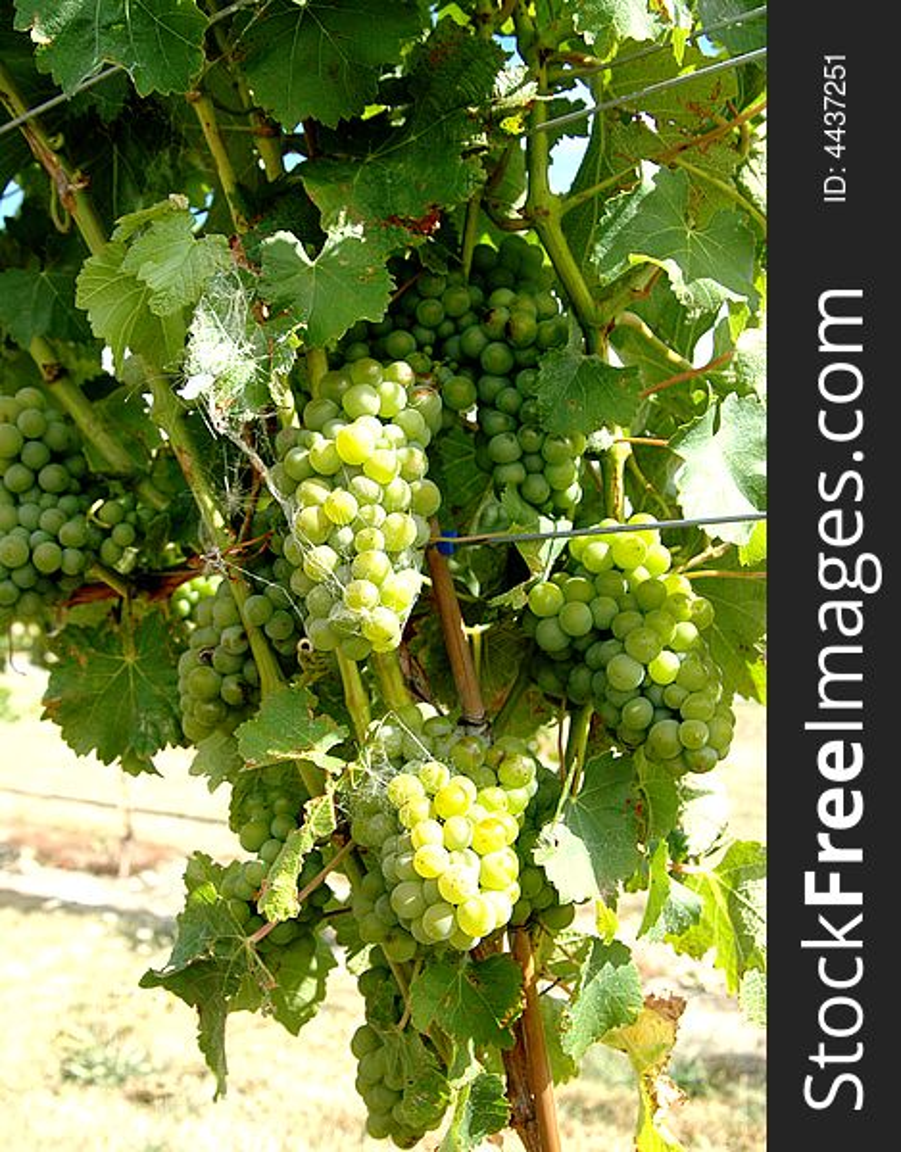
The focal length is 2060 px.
| depth of pixel (469,308) | 0.96 m. |
| measured depth of the shaded leaf at pixel (116,692) | 1.11 m. |
| the grape leaf at pixel (235,966) camera depth | 0.96 m. |
